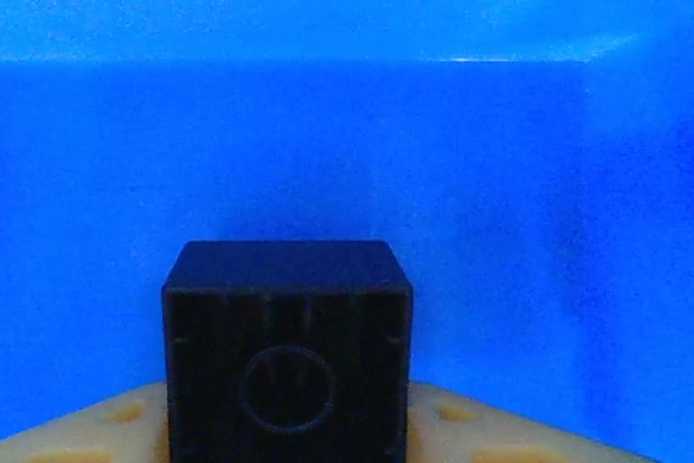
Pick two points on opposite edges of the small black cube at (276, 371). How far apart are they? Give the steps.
True size ≈ 3.1 cm
Edges: (167, 371), (408, 371)
Size in the image = 408 - 167 = 241 px
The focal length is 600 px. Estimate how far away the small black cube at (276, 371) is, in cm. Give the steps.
Distance = focal length × true size / size in the image = 600 × 3.1 / 241 = 7.7 cm
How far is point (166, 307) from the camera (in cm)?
7.6
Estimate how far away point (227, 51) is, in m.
0.113
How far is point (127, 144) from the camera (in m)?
0.114
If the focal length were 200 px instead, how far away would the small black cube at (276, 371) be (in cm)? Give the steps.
Distance = focal length × true size / size in the image = 200 × 3.1 / 241 = 2.6 cm
